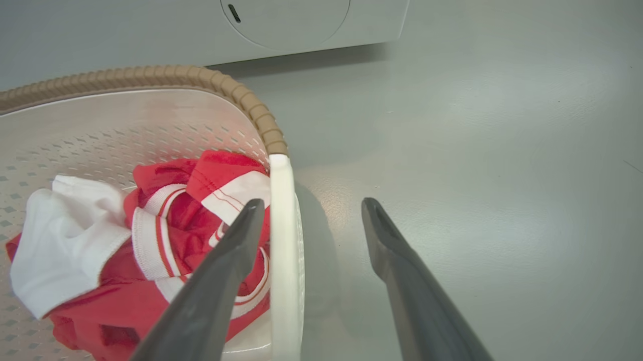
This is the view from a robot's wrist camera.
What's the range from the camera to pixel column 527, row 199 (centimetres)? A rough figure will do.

It's about 22 centimetres away.

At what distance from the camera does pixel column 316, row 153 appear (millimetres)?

The camera is 262 millimetres from pixel column 316, row 153.

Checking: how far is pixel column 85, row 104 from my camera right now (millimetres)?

Depth: 173 millimetres.

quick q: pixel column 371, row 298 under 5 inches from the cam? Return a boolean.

false

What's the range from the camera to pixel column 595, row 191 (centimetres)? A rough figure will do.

22 centimetres or so.

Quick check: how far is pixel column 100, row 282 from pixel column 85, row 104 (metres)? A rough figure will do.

Roughly 0.13 metres in a straight line.

